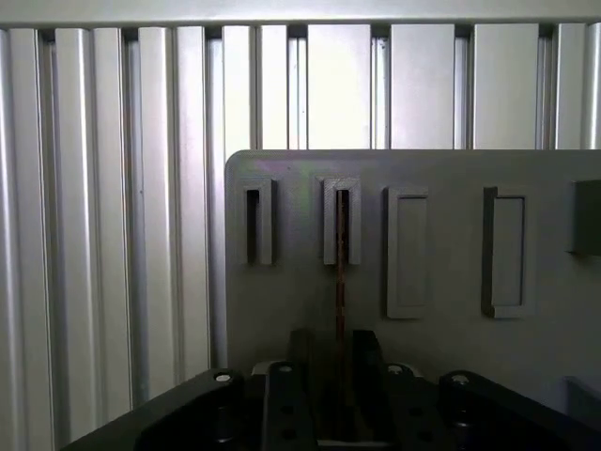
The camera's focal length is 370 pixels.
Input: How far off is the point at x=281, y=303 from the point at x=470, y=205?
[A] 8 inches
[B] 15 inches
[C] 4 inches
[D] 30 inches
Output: C
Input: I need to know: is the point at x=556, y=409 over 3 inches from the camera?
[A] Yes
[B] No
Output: A
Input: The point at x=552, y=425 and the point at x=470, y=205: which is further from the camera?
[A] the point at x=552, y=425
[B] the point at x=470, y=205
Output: B
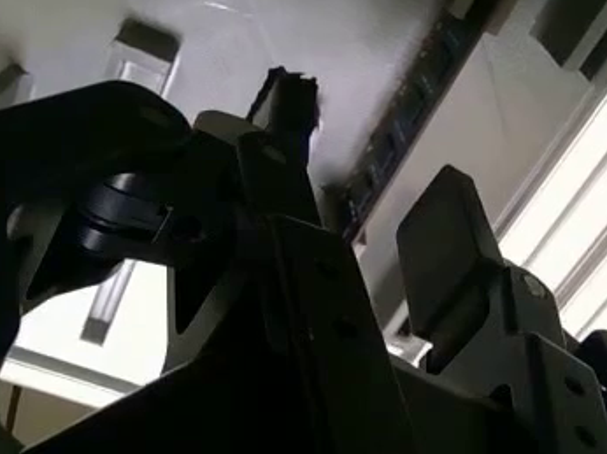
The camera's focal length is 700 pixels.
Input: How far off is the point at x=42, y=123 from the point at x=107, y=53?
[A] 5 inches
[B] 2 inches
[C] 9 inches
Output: A
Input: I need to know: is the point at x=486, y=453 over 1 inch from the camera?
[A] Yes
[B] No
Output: A
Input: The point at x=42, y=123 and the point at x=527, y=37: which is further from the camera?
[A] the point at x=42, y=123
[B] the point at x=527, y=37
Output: B
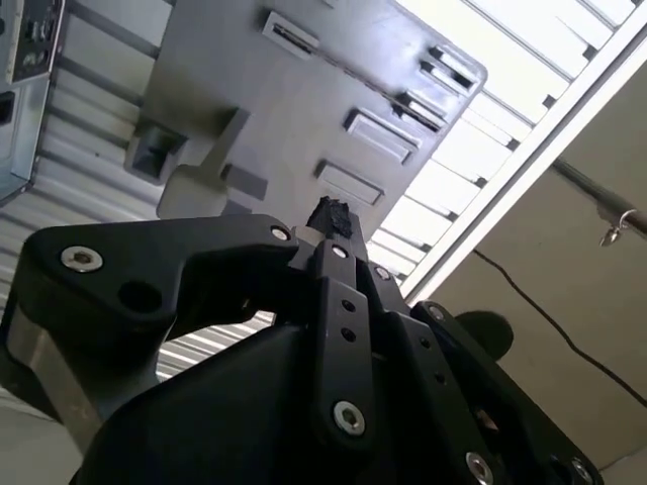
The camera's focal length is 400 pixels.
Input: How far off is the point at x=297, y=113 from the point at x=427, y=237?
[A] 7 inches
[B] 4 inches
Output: A
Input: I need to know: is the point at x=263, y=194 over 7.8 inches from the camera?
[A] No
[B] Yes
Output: B
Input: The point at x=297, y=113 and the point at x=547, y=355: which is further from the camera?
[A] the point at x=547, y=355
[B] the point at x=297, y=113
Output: A
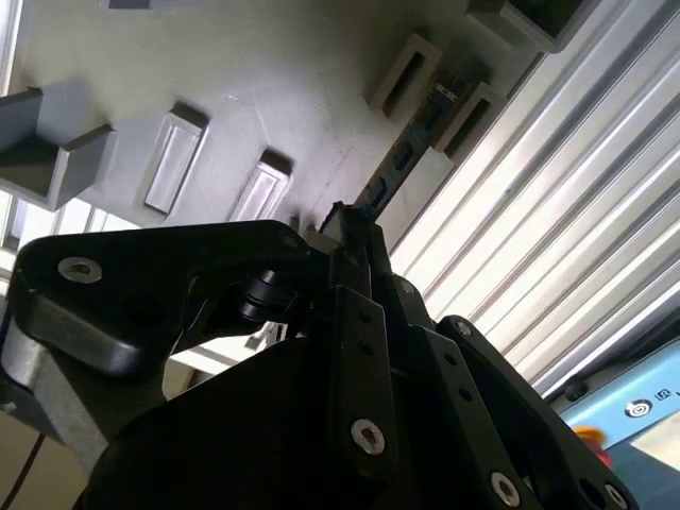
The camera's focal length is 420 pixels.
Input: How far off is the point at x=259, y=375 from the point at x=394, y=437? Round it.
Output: 1 inch
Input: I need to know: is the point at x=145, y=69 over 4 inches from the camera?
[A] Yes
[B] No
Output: A
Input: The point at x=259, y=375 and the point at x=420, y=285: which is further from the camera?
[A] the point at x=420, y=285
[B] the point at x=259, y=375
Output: A
